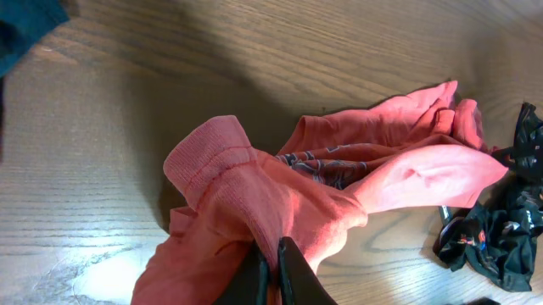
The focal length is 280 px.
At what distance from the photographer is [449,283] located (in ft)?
1.72

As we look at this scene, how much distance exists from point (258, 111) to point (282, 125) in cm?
3.8

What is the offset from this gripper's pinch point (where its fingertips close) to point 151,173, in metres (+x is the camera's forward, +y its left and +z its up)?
(0.200, 0.131, 0.012)

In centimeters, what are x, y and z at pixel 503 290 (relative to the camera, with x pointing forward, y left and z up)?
(60.9, -51.2, -30.7)

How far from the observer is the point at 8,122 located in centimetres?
24.4

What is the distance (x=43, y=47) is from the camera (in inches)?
9.98

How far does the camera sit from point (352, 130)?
404 millimetres

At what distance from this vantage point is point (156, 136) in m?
0.30

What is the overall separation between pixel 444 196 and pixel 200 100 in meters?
0.38

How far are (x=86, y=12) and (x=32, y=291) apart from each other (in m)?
0.27

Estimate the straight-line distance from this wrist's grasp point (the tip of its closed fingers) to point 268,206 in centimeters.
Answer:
1.6

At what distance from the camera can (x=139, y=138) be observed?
0.950 ft

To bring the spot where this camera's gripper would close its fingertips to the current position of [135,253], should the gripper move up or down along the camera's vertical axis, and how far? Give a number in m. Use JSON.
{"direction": "down", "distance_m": 0.073}

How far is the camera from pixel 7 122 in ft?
0.80

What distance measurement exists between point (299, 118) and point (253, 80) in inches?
3.18

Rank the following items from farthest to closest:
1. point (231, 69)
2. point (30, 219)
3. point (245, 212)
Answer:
point (231, 69) > point (30, 219) > point (245, 212)

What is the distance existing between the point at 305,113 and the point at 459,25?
391mm

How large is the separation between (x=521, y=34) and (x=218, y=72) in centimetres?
71.2

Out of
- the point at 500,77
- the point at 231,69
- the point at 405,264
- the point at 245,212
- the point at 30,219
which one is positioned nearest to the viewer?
the point at 245,212

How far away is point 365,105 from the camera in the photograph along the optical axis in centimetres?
42.2

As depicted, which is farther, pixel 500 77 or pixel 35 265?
pixel 500 77

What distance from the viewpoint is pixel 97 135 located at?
274 mm

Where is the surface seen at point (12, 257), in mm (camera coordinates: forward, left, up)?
(247, 237, -95)

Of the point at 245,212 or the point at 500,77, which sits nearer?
the point at 245,212

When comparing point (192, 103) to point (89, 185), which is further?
point (192, 103)

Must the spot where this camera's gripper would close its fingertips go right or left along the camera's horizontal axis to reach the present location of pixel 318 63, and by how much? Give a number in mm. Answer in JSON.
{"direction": "right", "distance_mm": 63}

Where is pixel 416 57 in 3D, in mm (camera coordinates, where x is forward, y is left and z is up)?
(470, -244, 165)
